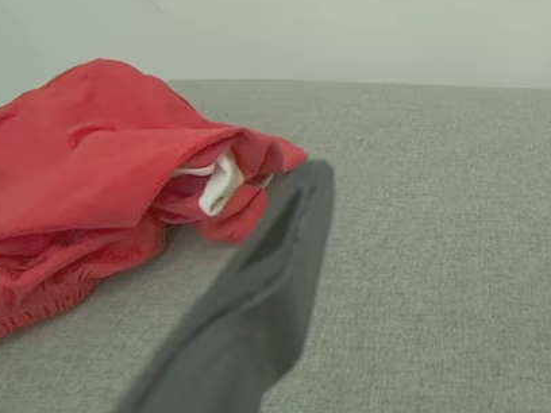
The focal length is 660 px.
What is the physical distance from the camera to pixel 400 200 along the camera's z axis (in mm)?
333

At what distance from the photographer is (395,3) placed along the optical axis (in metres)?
0.606

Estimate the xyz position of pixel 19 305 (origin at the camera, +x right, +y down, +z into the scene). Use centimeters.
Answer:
(-9.6, 3.8, 28.9)

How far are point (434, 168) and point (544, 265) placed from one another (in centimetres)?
10.2

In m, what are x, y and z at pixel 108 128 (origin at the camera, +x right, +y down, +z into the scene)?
(-0.078, -0.039, 0.349)

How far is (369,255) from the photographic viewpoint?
30.0cm

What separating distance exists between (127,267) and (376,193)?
0.121 m

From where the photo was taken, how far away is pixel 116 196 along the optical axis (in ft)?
0.930

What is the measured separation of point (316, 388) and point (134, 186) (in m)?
0.108

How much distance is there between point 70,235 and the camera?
0.298 m

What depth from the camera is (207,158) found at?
28.9cm

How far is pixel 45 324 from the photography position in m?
0.305

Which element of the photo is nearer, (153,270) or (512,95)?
(153,270)

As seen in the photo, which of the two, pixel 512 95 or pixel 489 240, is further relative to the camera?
pixel 512 95

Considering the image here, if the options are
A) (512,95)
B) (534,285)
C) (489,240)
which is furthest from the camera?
(512,95)

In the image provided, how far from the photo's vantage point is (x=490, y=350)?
0.800 feet

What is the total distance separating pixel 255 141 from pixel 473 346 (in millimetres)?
131

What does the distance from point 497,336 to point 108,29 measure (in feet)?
1.861

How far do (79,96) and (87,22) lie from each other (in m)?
0.367

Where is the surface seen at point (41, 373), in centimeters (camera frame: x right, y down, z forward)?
(-8.6, 6.3, 28.4)

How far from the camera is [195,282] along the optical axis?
30.9 cm

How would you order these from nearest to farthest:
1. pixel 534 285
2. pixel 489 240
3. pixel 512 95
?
pixel 534 285 → pixel 489 240 → pixel 512 95
